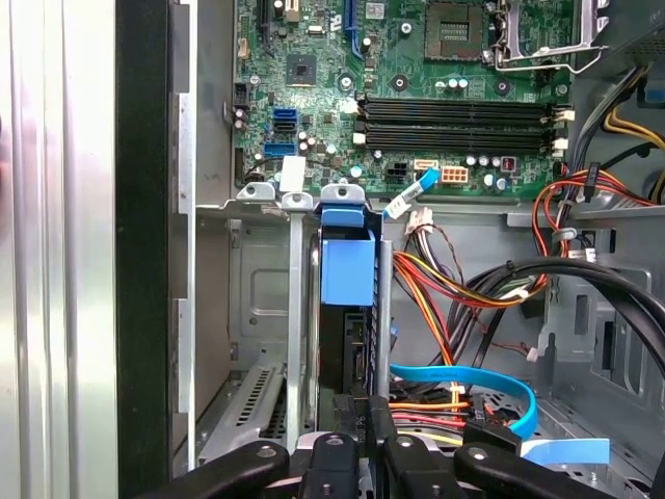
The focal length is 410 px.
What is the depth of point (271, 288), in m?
0.324
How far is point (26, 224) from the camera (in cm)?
32.4
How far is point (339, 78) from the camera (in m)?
0.301
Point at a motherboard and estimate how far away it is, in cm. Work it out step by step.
Pixel: (387, 90)
Edges: (234, 99), (567, 99)
Size in pixels = 567 - 234 = 333 px
Real size ≈ 24.5 cm
Distance from the camera = focal length × real size / size in pixels = 410 × 24.5 / 333 = 30.2 cm
